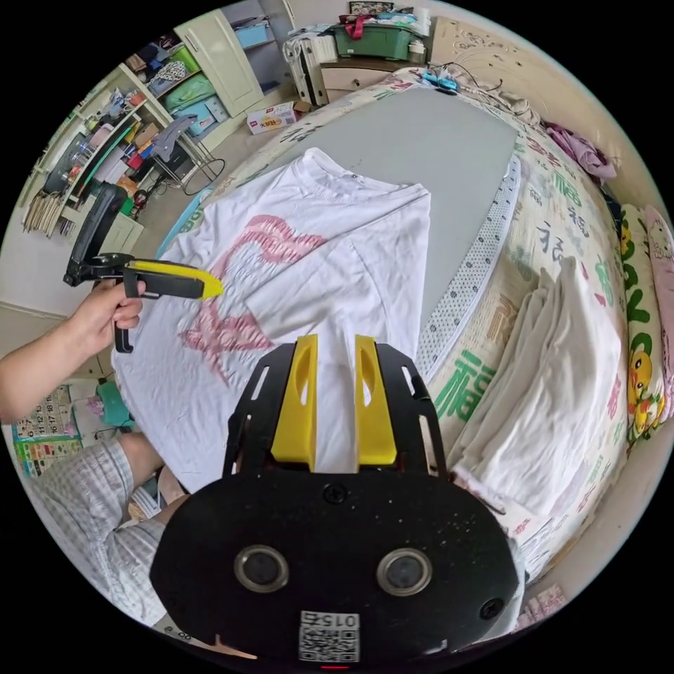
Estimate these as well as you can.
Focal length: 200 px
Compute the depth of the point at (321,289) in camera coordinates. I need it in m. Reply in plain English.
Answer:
The point at (321,289) has a depth from the camera of 0.275 metres.
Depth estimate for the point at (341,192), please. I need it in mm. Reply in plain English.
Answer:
From the viewpoint of this photo, the point at (341,192) is 288 millimetres away.
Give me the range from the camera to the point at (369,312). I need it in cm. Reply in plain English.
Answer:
In this image, the depth of the point at (369,312) is roughly 26.5 centimetres.
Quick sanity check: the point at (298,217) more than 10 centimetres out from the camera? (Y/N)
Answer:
Y
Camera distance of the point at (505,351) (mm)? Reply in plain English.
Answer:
The camera sees the point at (505,351) at a depth of 241 millimetres.
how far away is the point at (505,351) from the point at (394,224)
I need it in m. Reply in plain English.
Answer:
The Euclidean distance from the point at (394,224) to the point at (505,351) measures 0.265 metres.
